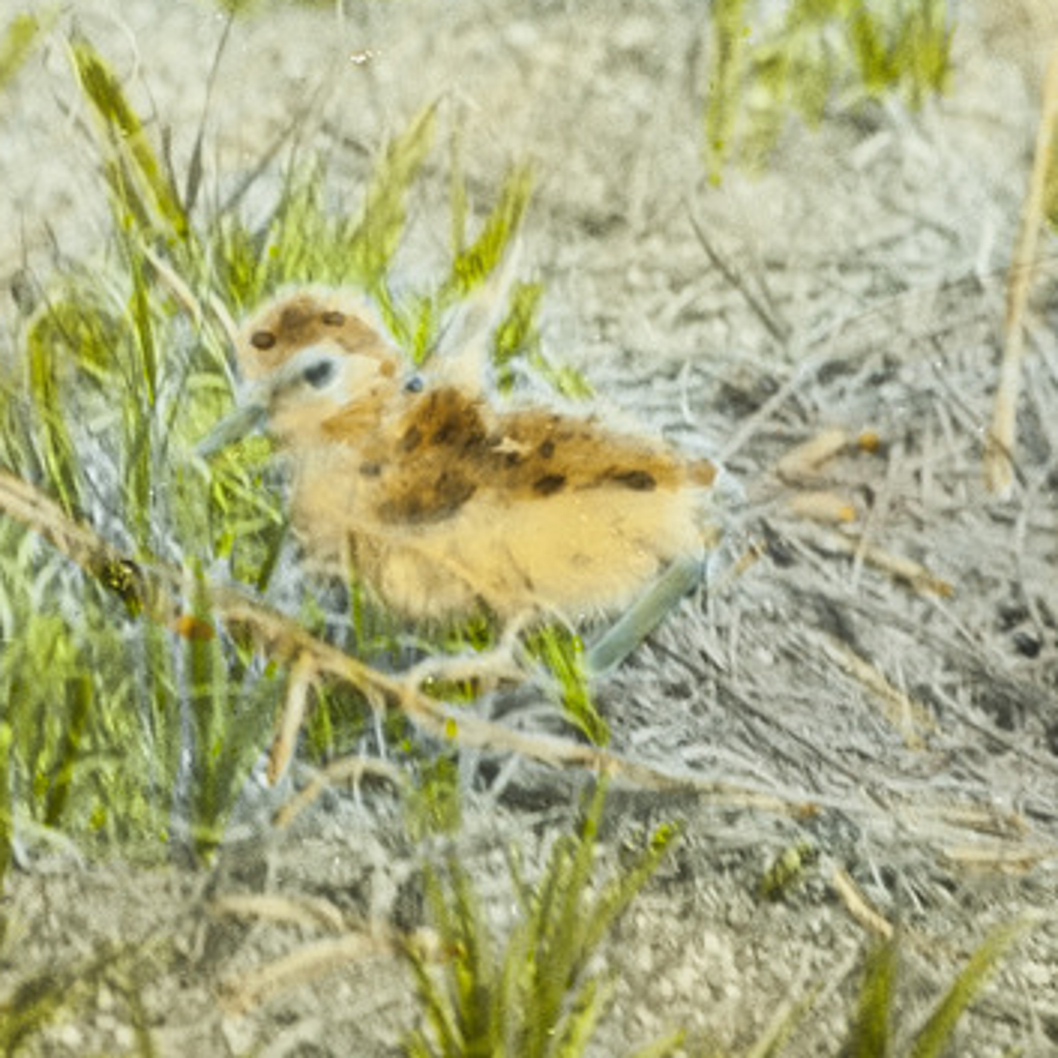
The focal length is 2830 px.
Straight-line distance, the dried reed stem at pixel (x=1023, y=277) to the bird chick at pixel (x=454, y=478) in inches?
4.6 inches
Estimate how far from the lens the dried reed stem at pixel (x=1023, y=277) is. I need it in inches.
21.5 inches
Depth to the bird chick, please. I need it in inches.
21.4 inches
